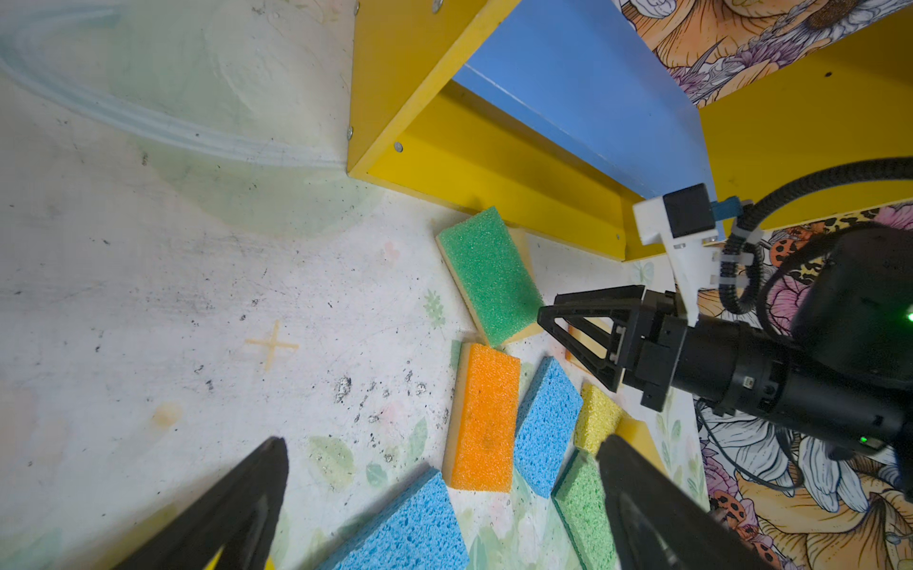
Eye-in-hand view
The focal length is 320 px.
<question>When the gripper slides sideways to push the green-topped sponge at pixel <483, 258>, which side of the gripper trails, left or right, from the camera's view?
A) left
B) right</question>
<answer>A) left</answer>
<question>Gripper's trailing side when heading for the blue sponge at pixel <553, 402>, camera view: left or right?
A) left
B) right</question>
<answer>A) left</answer>
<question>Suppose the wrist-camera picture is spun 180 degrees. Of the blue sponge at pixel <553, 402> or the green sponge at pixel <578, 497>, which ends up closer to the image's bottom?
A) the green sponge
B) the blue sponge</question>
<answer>B) the blue sponge</answer>
